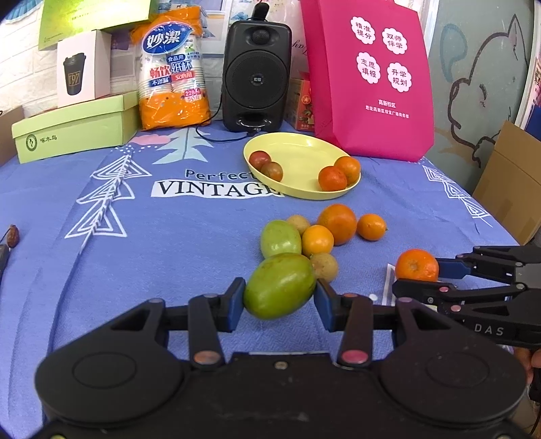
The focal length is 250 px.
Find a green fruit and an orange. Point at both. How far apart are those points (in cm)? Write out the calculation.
Green fruit: pixel (280, 285), depth ≈ 13.4 cm
Orange: pixel (338, 218), depth ≈ 25.0 cm
Offset in the image plane ≈ 7.1 cm
Depth offset = 25.0 - 13.4 = 11.6 cm
Distance = √(offset in the image plane² + depth offset²) = √(7.1² + 11.6²) = 13.6 cm
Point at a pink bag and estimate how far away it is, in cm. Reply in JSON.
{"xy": [367, 52], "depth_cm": 42.0}
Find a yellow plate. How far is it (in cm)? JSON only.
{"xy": [301, 156], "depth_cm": 42.4}
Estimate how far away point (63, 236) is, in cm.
20.3
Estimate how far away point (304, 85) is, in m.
0.463
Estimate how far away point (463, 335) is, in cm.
5.8
